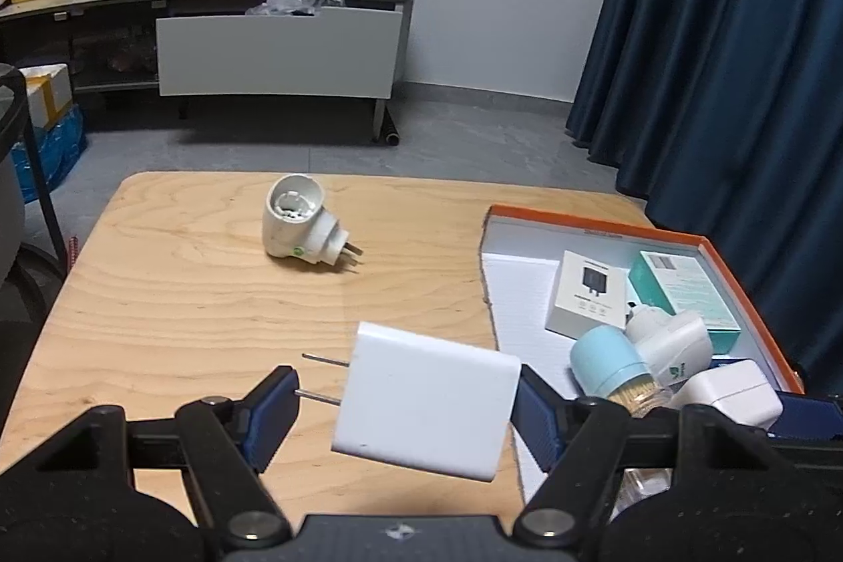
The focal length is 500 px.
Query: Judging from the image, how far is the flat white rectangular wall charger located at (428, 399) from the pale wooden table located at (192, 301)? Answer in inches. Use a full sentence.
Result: The flat white rectangular wall charger located at (428, 399) and the pale wooden table located at (192, 301) sit about 10.3 in from each other.
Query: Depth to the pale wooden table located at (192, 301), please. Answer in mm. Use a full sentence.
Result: Along the camera's viewing axis, the pale wooden table located at (192, 301) is 340 mm out.
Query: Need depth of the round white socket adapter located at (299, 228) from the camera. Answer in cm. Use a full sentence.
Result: The round white socket adapter located at (299, 228) has a depth from the camera of 35.4 cm.
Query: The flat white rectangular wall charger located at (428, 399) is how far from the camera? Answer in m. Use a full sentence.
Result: The camera sees the flat white rectangular wall charger located at (428, 399) at a depth of 0.135 m.
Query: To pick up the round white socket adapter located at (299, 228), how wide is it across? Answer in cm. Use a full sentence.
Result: The estimated width of the round white socket adapter located at (299, 228) is 6.0 cm.
